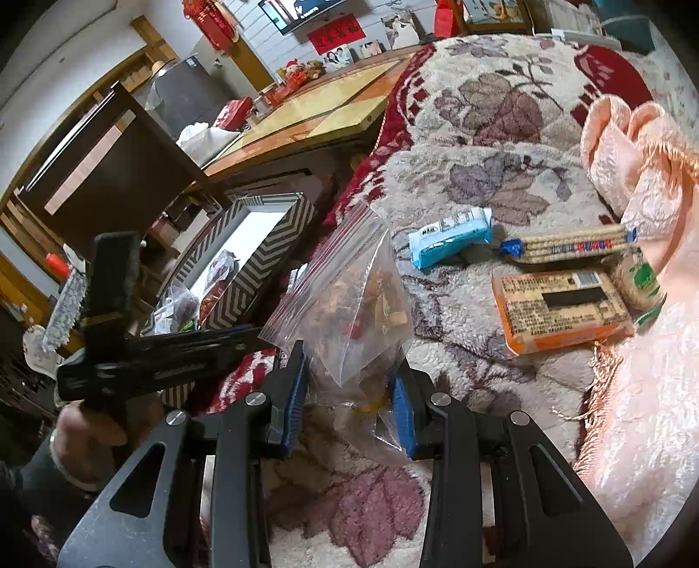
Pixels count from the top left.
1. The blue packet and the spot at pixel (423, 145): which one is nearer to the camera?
the blue packet
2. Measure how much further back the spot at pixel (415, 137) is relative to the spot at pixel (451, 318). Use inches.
around 8 inches
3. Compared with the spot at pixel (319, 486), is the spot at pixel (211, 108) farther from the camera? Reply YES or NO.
YES
